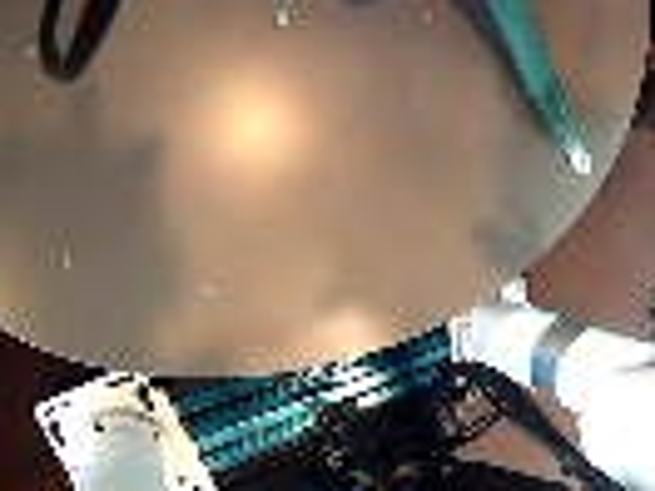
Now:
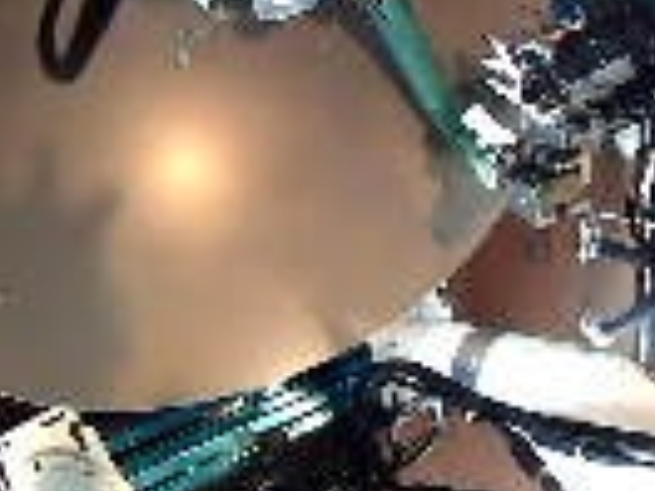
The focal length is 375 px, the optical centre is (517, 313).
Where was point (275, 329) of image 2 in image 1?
[361, 307]
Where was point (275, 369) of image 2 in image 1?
[349, 347]
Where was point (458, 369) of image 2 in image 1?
[536, 361]
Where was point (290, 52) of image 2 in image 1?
[394, 20]
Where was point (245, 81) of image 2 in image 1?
[345, 50]
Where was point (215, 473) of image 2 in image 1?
[284, 438]
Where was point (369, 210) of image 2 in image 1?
[464, 192]
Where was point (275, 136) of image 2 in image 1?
[374, 109]
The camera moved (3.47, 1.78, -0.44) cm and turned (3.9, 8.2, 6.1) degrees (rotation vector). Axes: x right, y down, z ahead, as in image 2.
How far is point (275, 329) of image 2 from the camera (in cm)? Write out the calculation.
Match in image 1: (361, 307)
Lens distortion: too large to triangulate
Estimated depth ≈ 29.1 cm
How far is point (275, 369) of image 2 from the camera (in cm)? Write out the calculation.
Match in image 1: (349, 347)
Lens distortion: too large to triangulate
Estimated depth ≈ 29.5 cm
